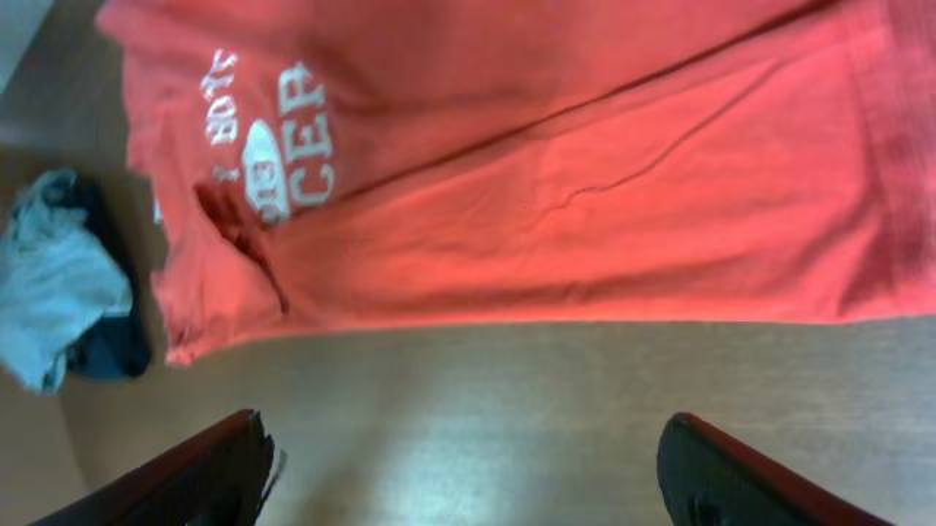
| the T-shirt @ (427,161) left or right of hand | Left. |
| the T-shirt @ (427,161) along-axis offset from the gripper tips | 26 centimeters. |
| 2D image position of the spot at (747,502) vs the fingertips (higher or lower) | Lower. |
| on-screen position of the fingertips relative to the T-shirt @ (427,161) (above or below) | Below. |
